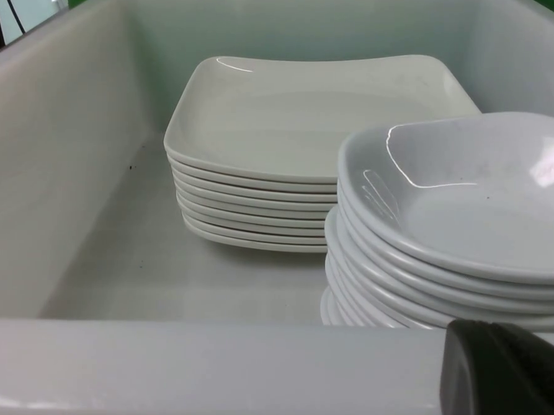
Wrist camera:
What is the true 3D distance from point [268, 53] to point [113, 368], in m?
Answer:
Approximately 0.49 m.
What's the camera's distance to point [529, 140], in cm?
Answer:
Approximately 26 cm.
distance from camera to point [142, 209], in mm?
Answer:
Approximately 472 mm.
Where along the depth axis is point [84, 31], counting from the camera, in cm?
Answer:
Approximately 46 cm.
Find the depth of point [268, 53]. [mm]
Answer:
Approximately 574 mm.
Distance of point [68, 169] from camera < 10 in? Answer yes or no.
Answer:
No.
